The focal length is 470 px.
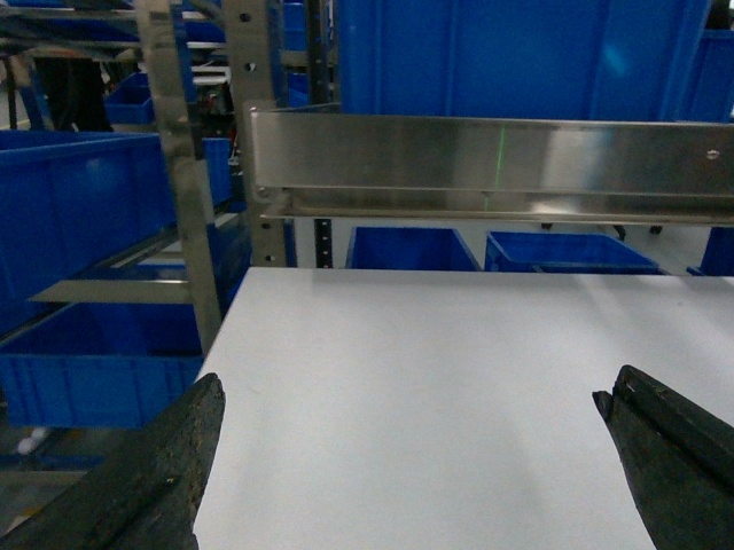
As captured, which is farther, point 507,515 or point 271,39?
point 271,39

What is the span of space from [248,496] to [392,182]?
303 millimetres

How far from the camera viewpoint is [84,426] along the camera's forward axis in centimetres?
92.6

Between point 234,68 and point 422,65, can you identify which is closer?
point 422,65

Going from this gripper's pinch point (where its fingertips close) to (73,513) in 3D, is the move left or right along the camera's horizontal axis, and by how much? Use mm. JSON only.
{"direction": "left", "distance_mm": 50}

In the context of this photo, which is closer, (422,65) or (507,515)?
(507,515)

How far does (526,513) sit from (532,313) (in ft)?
0.776

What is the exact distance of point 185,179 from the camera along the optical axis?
56.5 cm

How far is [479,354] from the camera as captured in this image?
1.404 ft

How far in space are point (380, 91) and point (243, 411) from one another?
1.009ft

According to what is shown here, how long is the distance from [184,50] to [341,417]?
17.38 inches

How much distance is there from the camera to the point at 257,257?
649mm

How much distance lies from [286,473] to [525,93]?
385 millimetres

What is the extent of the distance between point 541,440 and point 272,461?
19.6 centimetres

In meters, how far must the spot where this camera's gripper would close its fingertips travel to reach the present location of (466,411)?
0.284

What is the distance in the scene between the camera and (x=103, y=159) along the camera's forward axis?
2.280 ft

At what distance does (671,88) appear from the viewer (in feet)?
1.387

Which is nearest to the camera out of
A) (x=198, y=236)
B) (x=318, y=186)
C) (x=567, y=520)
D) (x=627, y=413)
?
(x=627, y=413)

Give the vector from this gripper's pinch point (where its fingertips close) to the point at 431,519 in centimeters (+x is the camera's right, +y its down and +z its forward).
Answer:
(2.3, 12.5, 18.8)

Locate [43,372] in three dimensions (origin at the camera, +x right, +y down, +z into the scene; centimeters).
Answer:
(-65.6, 17.3, 89.2)

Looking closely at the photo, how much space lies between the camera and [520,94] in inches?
16.96

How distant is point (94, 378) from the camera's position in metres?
0.897

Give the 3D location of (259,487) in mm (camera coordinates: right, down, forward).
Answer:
(-80, 135, 305)

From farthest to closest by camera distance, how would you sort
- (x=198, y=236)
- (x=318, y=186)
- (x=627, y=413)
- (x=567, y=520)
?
(x=198, y=236) → (x=318, y=186) → (x=567, y=520) → (x=627, y=413)

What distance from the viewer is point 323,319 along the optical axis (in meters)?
0.468

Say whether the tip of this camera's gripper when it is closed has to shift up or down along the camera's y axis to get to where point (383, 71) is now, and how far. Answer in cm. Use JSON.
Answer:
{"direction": "up", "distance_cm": 21.9}

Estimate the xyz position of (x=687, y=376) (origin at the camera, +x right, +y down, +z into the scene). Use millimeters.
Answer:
(271, 82, 407)
